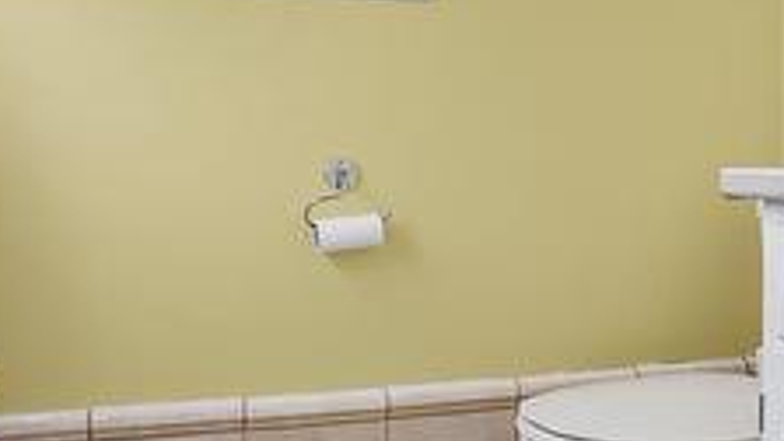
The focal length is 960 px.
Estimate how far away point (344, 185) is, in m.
1.805
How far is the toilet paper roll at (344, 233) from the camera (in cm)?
175.9
